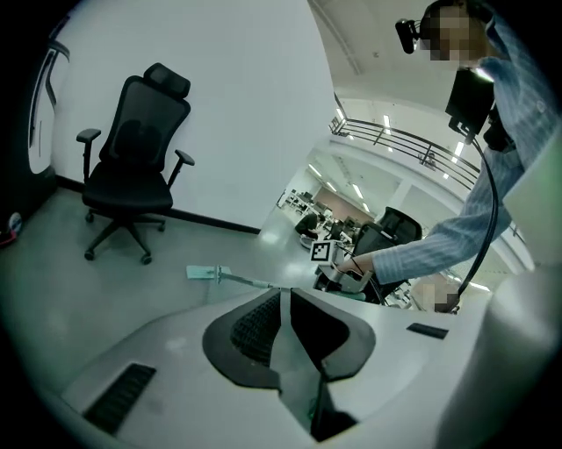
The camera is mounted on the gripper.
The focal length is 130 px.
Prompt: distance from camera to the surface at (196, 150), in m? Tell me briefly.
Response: Looking through the camera, the surface at (196, 150) is about 0.934 m away.

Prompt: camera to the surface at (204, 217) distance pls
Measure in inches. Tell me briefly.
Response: Relative to the camera, the surface at (204, 217) sits at a depth of 53.2 in.

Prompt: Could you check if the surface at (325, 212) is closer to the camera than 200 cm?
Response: no

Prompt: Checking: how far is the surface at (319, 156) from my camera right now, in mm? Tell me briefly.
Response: From the viewpoint of this photo, the surface at (319, 156) is 4297 mm away.

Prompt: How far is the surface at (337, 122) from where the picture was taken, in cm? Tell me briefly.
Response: The depth of the surface at (337, 122) is 315.4 cm.

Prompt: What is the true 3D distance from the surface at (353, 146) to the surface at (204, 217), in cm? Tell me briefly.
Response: Going straight from the surface at (353, 146) to the surface at (204, 217) covers 356.4 cm.

